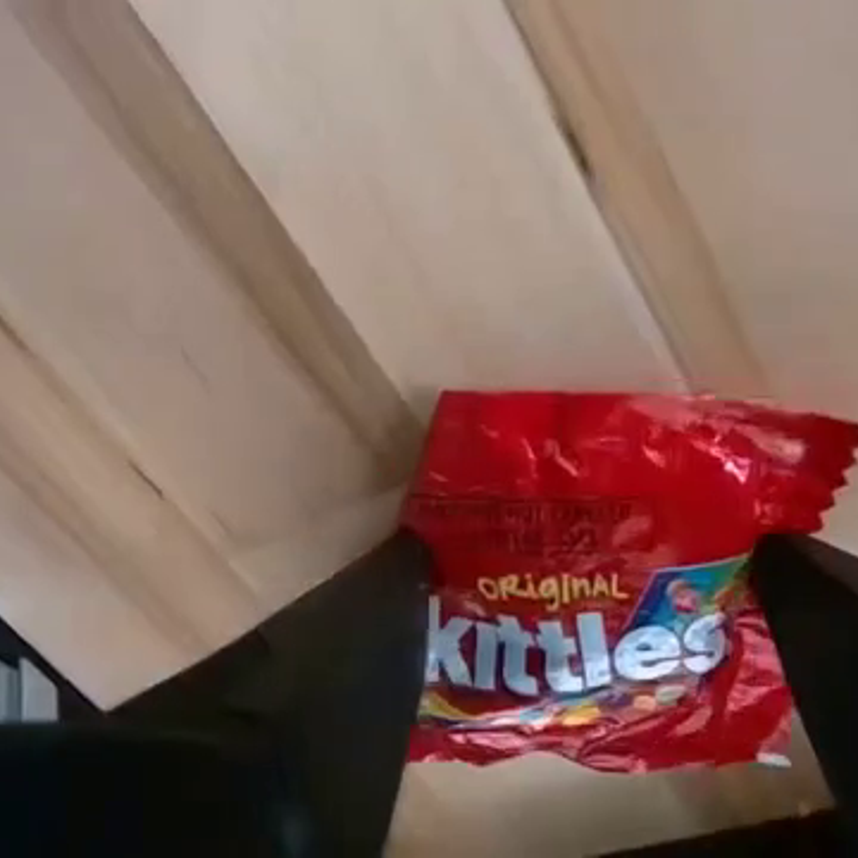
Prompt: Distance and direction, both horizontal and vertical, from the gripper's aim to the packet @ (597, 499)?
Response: left: 0.3 centimeters / up: 1.4 centimeters

